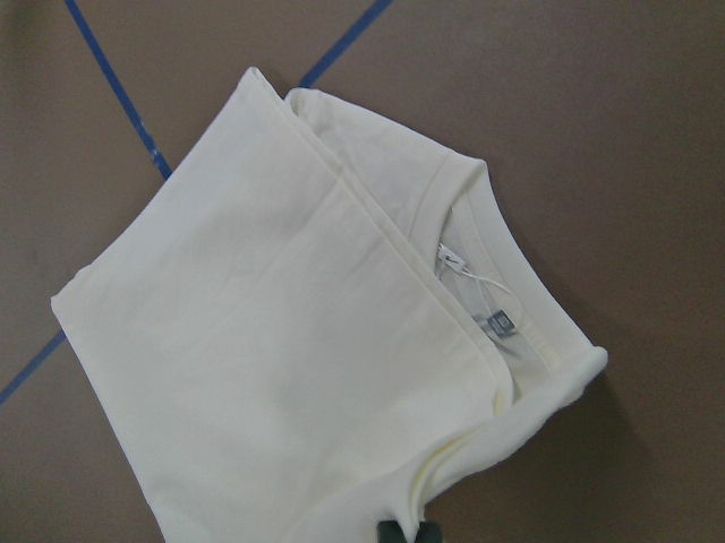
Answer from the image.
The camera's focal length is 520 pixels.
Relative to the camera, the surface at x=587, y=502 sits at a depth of 28.6 cm.
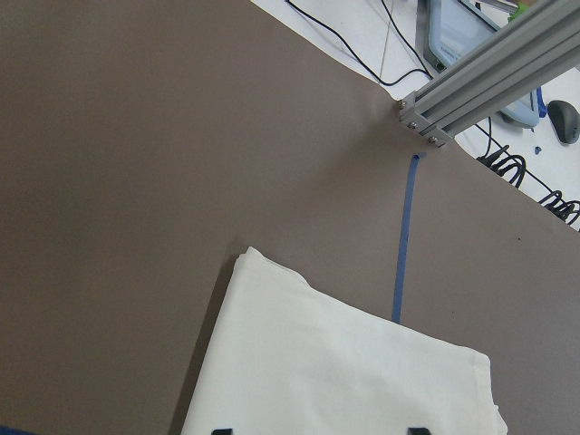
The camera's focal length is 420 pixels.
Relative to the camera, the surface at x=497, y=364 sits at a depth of 43.3 cm.
